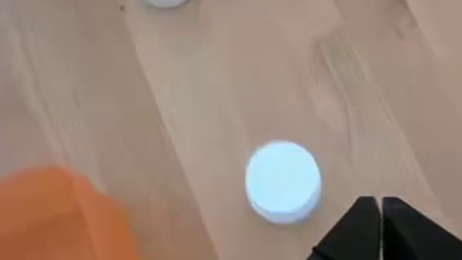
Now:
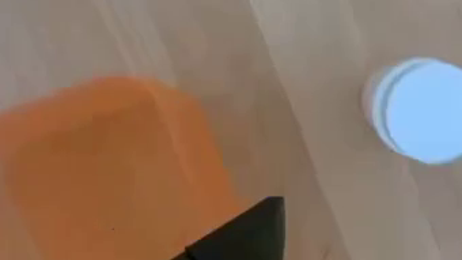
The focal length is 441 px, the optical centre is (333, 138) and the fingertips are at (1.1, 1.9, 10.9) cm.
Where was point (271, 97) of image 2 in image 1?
[182, 203]
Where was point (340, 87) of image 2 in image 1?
[236, 191]
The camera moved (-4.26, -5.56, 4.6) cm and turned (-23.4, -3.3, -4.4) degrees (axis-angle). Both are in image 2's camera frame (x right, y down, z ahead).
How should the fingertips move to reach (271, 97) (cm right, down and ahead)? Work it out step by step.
Same point in image 1: (182, 203)
Lens distortion: small
Without the rotation = (182, 203) rotated by (23.4, 3.3, 4.4) degrees = (209, 9)
Shift in y = 9 - 97 = -88 px
Pixels from centre = 9 - 138 = -129 px
Depth = (focal length * move down - pixels from centre * move ahead) / shift = (441 * (-5.56) - (-129) * 4.6) / (-88) = (-2451.96 - (-593.4)) / (-88) = -1858.56 / (-88) = 21.1 cm
Right of the camera = (x - centre x) * depth / focal length = (271 - 333) * 21.1 / 441 = -3.0 cm
Down from the camera = (y - centre y) * depth / focal length = (97 - 138) * 21.1 / 441 = -2.0 cm
From the fingertips = (right, down, depth) - fingertips = (-3.0, -2.0, 21.1) - (1.1, 1.9, 10.9) = (-4.1, -3.9, 10.2) cm
If I closed now, would that point be between the fingertips? no
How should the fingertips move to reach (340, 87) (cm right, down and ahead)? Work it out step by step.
Same point in image 1: (236, 191)
Lens distortion: small
Without the rotation = (236, 191) rotated by (23.4, 3.3, 4.4) degrees = (263, 1)
Shift in y = 1 - 87 = -86 px
Pixels from centre = 1 - 138 = -137 px
Depth = (focal length * move down - pixels from centre * move ahead) / shift = (441 * (-5.56) - (-137) * 4.6) / (-86) = (-2451.96 - (-630.2)) / (-86) = -1821.76 / (-86) = 21.2 cm
Right of the camera = (x - centre x) * depth / focal length = (340 - 333) * 21.2 / 441 = 0.3 cm
Down from the camera = (y - centre y) * depth / focal length = (87 - 138) * 21.2 / 441 = -2.5 cm
From the fingertips = (right, down, depth) - fingertips = (0.3, -2.5, 21.2) - (1.1, 1.9, 10.9) = (-0.8, -4.4, 10.3) cm
If I closed now, would that point be between the fingertips? no
